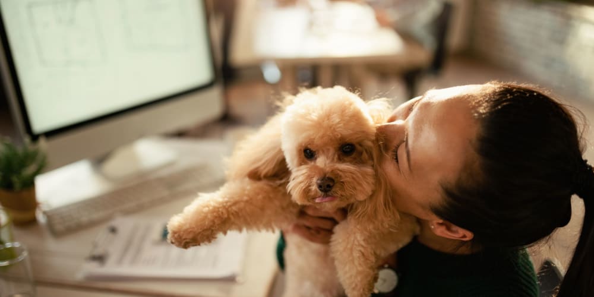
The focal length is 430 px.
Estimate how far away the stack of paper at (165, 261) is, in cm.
102.9
